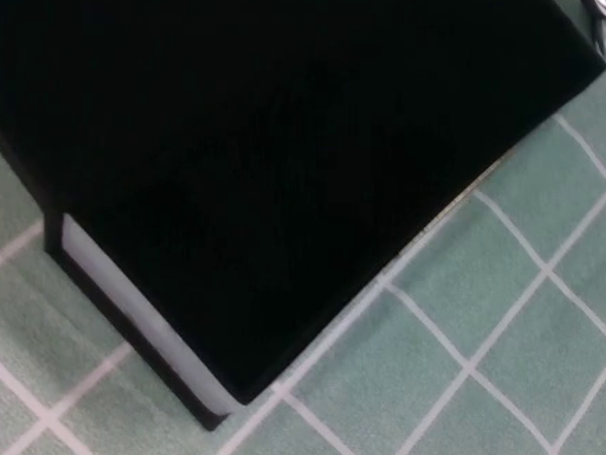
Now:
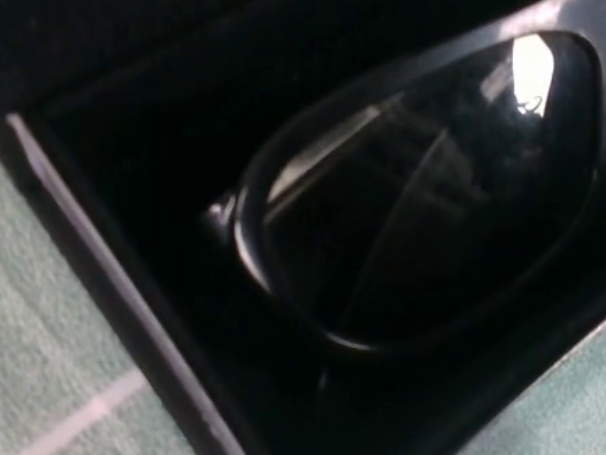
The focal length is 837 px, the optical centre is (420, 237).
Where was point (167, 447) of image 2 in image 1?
[148, 382]
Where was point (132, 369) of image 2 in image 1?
[124, 342]
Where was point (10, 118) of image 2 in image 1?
[65, 216]
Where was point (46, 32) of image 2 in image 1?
[82, 173]
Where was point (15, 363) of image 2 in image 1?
[59, 346]
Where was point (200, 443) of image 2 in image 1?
[167, 376]
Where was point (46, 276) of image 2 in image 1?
[68, 298]
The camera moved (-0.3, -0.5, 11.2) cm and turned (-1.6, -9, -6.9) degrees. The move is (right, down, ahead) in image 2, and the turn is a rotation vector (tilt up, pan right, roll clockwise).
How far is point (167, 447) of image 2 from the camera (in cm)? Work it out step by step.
Match in image 1: (148, 382)
Lens distortion: small
With the camera's turn undone = (148, 382) rotated by (1.6, 9, 6.9) degrees = (275, 328)
Disparity in y = 328 - 447 = -119 px
Pixels from centre = 328 - 237 = 91 px
Depth = (focal length * move down - pixels from centre * move ahead) / disparity = (837 * (-0.5) - 91 * 11.2) / (-119) = (-418.5 - 1019.2) / (-119) = -1437.7 / (-119) = 12.1 cm
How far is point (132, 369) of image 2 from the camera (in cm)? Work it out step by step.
Match in image 1: (124, 342)
Lens distortion: small
With the camera's turn undone = (124, 342) rotated by (1.6, 9, 6.9) degrees = (257, 287)
Disparity in x = 257 - 132 = 125 px
Pixels from centre = 257 - 420 = -163 px
Depth = (focal length * move right - pixels from centre * move ahead) / disparity = (837 * (-0.3) - (-163) * 11.2) / 125 = (-251.1 - (-1825.6)) / 125 = 1574.5 / 125 = 12.6 cm
